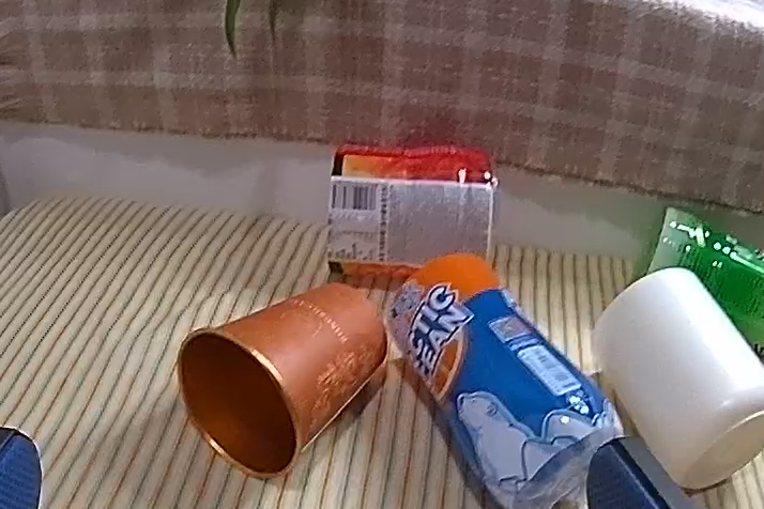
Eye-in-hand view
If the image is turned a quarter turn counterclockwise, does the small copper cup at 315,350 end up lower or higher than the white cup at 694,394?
lower
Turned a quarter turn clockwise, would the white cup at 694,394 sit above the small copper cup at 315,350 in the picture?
no
